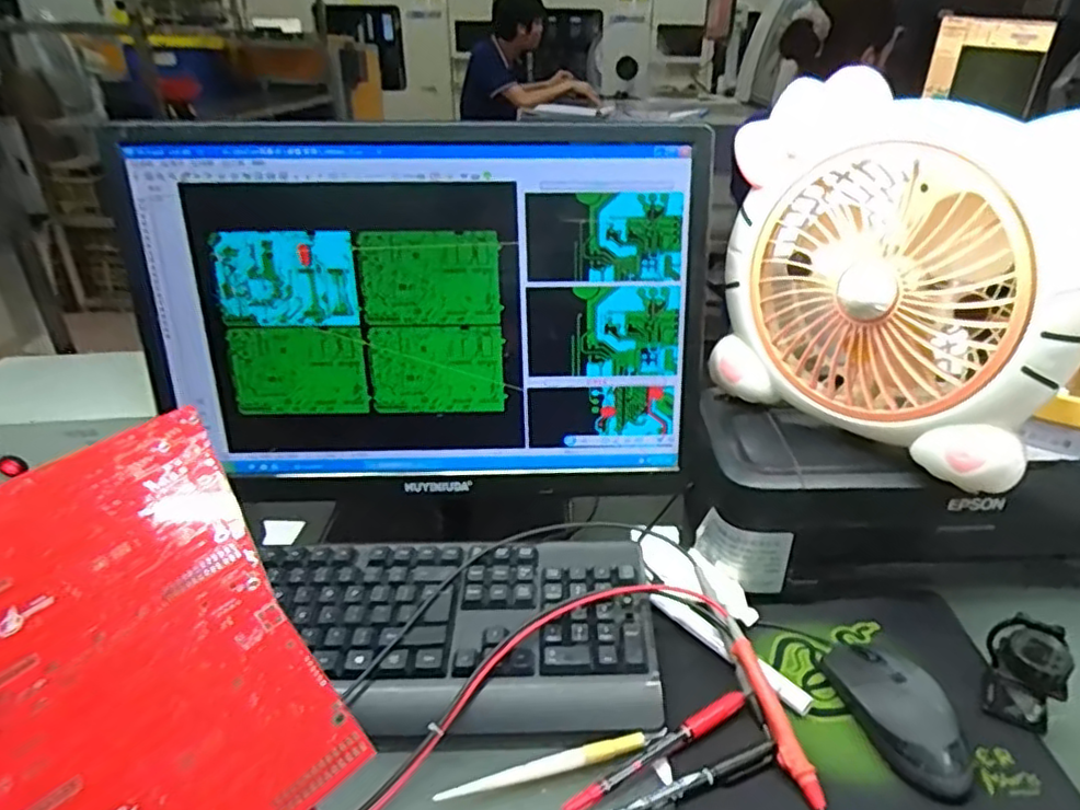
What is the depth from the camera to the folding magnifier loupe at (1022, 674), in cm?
48.4
